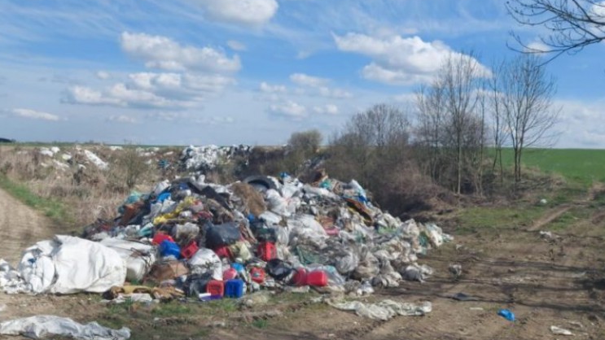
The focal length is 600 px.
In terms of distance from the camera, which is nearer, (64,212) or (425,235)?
(425,235)

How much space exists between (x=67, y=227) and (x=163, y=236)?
6.60m

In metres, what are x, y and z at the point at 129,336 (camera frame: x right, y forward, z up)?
(-1.90, 6.57, -1.83)

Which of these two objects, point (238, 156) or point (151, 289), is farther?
point (238, 156)

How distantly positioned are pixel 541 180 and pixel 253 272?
2409cm

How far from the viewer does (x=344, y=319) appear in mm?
7853

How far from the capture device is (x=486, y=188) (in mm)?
30373

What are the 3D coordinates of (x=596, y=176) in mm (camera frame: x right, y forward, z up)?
(15758, 32700, -325)

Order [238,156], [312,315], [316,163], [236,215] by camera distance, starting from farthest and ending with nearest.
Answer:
[238,156]
[316,163]
[236,215]
[312,315]

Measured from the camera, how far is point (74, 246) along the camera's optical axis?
9.13 m

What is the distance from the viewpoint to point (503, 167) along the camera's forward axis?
32928 mm

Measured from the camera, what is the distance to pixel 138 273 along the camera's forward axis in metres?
9.52

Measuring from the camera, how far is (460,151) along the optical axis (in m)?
30.1

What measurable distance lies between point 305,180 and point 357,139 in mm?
10020

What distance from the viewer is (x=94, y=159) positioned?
117 feet

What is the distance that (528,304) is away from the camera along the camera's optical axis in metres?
9.14

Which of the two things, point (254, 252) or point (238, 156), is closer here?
point (254, 252)

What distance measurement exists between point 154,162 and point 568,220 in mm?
30708

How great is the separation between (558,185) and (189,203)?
72.7 ft

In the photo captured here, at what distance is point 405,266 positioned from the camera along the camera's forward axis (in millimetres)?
11670

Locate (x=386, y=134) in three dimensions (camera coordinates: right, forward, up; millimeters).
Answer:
(4767, 34322, 2017)

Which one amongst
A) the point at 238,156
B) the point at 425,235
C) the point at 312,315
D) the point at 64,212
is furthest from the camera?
the point at 238,156

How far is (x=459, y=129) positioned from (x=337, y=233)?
61.3 ft
